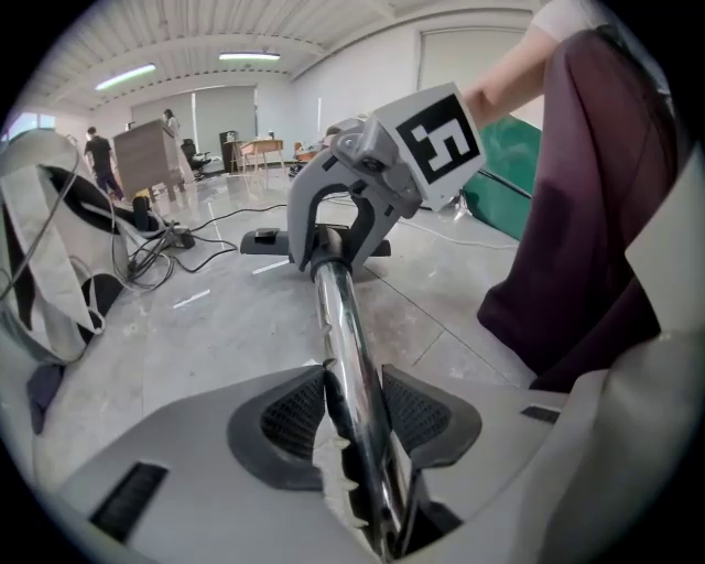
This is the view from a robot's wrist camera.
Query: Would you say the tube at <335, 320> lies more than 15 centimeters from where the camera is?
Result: no
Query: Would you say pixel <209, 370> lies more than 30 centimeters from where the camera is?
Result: no
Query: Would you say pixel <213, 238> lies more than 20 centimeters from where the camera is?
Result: yes
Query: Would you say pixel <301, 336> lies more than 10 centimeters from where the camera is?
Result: yes
